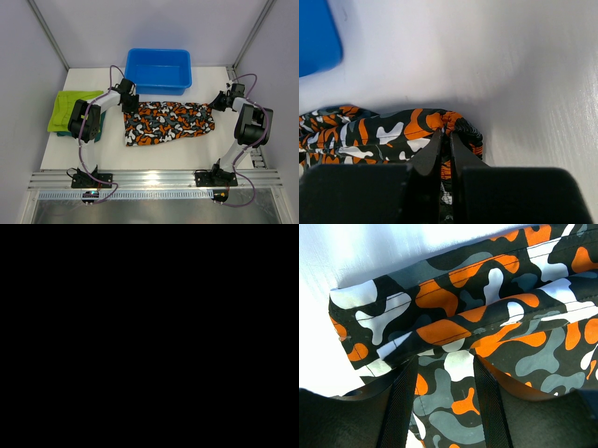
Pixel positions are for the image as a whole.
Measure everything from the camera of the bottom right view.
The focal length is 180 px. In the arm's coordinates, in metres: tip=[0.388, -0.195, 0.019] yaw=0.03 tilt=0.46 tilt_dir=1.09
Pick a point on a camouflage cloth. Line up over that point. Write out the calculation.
Camouflage cloth: at (486, 308)
Going straight down, the gripper lands at: (443, 356)
Gap right in the picture ≈ 0.025 m
Gap up in the picture ≈ 0.046 m
Picture right, in the arm's axes = (cos(yaw), sin(yaw)) = (cos(0.03), sin(0.03)) = (1.000, 0.030)
Picture up, in the arm's axes = (-sin(yaw), cos(yaw)) = (-0.030, 1.000)
Move = gap right × picture right + gap up × picture up = 0.025 × (1.000, 0.030) + 0.046 × (-0.030, 1.000) = (0.024, 0.047) m
Goal = tip + move = (0.388, -0.195) + (0.024, 0.047) = (0.412, -0.148) m
Length of the move = √(0.024² + 0.047²) = 0.053 m
Lined up already (within 0.02 m)? 0.053 ≥ 0.02, so no
